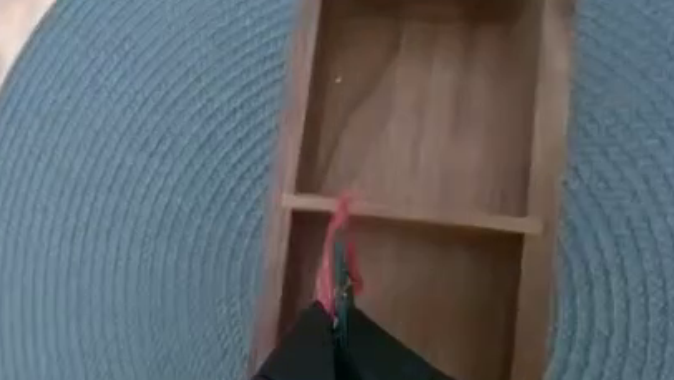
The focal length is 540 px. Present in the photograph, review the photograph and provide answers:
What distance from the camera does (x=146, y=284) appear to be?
0.205m

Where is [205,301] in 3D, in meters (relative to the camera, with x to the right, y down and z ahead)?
(-0.051, 0.043, 0.202)

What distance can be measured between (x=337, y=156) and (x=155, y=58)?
9.2cm

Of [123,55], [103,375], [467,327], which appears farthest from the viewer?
[123,55]

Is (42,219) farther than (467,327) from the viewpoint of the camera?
Yes

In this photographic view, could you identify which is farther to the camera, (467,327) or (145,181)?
(145,181)

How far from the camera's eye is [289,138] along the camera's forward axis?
0.516 feet

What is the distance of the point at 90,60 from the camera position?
0.224 meters

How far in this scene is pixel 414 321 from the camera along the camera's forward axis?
0.182 m

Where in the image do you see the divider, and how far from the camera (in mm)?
(412,218), 156 mm

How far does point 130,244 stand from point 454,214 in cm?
12.9

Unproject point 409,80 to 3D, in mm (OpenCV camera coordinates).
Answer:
(24, -38, 195)

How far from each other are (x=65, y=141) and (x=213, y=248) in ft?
0.265

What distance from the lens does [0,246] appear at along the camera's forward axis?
0.212 m

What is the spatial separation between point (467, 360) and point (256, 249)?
0.277 feet

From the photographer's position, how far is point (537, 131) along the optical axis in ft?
0.511

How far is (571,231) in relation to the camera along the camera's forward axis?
19.5 cm

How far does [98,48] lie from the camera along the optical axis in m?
0.224
